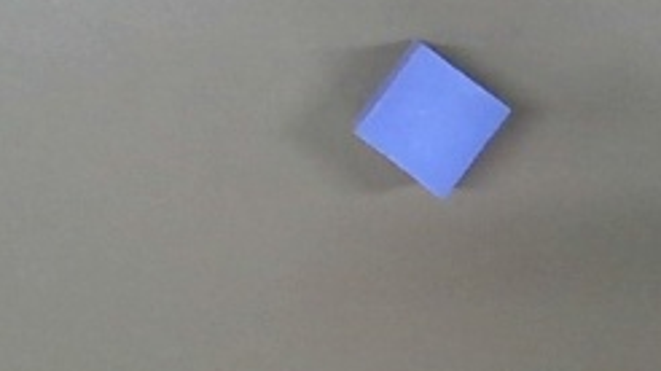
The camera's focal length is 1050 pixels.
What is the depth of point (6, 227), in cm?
61.8
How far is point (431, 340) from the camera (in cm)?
62.1
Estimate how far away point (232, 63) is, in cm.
60.9
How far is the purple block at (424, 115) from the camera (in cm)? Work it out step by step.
Actual span ≈ 6.3 cm
Edge pixels: (382, 83), (476, 154)
Span in pixels = √((476 − 382)² + (154 − 83)²) = 118 px
Depth = focal length × actual span ÷ span in pixels = 1050 × 6.3 ÷ 118 = 56.1 cm
